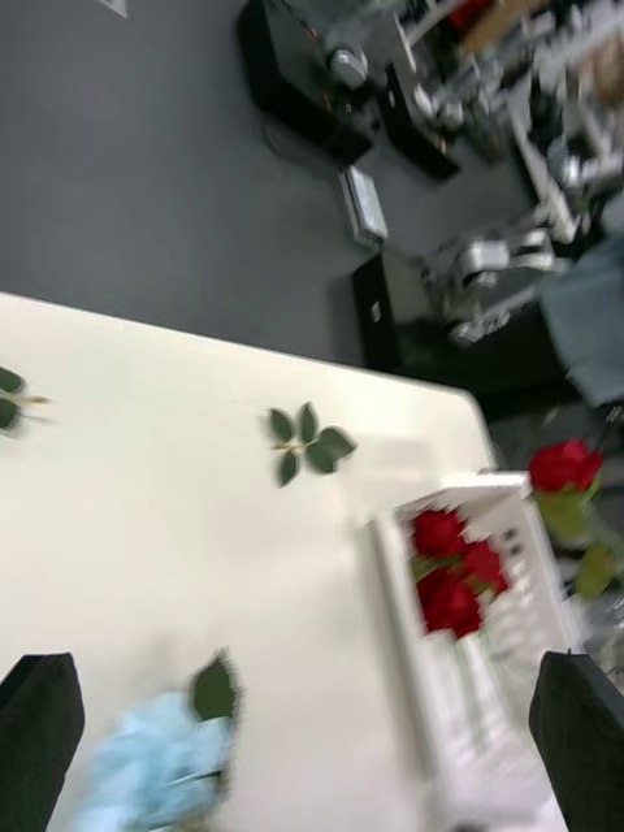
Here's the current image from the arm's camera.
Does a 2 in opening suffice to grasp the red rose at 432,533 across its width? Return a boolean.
False
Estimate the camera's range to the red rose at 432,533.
Approx. 0.678 m.
